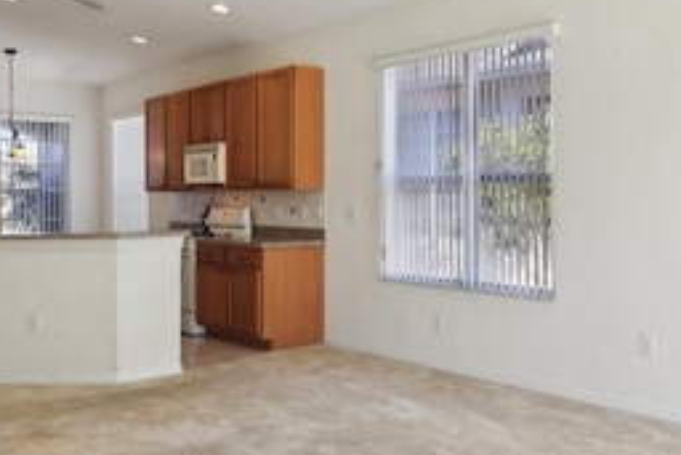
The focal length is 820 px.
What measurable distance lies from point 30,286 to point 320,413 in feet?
7.22

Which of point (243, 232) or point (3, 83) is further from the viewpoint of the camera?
point (3, 83)

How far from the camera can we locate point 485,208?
17.4 ft

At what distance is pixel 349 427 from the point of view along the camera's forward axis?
4.36m

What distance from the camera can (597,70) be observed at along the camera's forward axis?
4.48 metres

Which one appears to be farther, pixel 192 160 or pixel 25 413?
pixel 192 160

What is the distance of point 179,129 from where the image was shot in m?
8.54

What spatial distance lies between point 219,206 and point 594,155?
4572 mm

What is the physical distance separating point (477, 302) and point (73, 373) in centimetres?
264

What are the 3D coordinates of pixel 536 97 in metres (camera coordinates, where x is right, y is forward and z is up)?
(1.21, 4.88, 0.80)

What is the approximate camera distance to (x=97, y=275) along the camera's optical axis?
561 cm

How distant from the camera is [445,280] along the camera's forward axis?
5.66 m

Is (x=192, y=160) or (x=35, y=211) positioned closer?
(x=192, y=160)

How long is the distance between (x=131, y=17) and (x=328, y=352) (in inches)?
135

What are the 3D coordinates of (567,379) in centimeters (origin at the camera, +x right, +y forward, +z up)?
(136, 474, -90)

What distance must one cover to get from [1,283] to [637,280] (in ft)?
13.0

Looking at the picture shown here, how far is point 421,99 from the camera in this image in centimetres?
584

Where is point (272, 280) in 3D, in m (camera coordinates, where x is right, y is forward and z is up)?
(-0.49, 6.67, -0.42)

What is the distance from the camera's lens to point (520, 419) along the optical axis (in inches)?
171

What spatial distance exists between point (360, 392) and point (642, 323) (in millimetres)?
1781

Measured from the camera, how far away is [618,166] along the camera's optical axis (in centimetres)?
437

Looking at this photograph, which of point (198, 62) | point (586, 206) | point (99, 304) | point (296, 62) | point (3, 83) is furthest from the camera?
point (3, 83)

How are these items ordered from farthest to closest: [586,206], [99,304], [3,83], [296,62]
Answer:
[3,83], [296,62], [99,304], [586,206]
